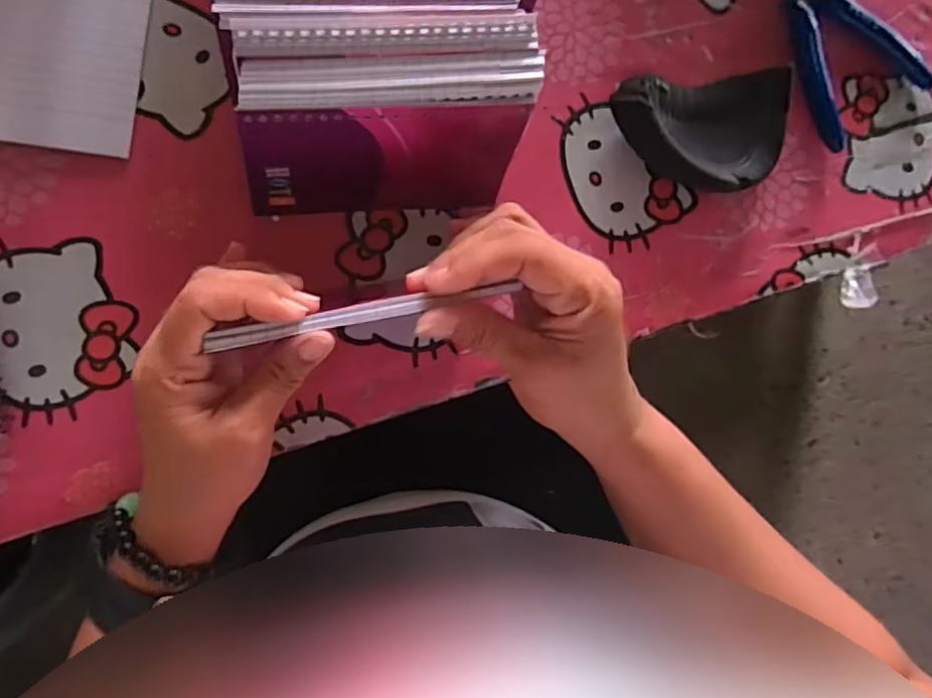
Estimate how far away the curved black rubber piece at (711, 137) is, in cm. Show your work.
Edge pixels: (608, 104), (790, 95)
Actual size: about 10.5 cm
Size in pixels = sqrt((790 - 608)^2 + (104 - 95)^2) = 182 px
Focal length: about 600 px
Depth = focal length * actual size / size in pixels = 600 * 10.5 / 182 = 34.6 cm
